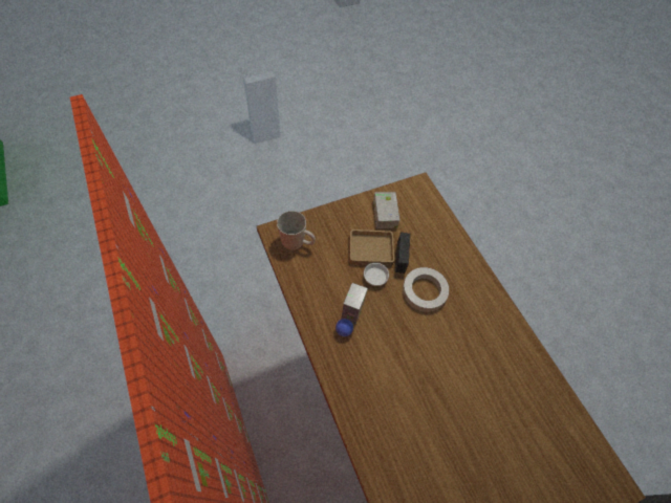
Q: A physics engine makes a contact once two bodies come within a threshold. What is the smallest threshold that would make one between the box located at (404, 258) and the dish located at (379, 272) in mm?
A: 24
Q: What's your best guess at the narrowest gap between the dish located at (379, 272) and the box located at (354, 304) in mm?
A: 53
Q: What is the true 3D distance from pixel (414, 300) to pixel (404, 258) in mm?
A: 111
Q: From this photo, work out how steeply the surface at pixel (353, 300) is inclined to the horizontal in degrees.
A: 1
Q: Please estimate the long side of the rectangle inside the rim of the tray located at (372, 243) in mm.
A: 110
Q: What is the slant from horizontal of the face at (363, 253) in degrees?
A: 0
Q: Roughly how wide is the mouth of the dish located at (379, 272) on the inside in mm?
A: 63
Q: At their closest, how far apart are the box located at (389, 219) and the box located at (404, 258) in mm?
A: 47
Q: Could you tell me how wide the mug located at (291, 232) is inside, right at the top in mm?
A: 73
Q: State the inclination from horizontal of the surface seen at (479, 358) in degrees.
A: 0
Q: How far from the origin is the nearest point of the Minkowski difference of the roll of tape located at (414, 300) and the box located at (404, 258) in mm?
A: 12
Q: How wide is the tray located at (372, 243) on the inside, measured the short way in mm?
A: 90
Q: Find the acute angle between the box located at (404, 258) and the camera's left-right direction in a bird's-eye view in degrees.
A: 83
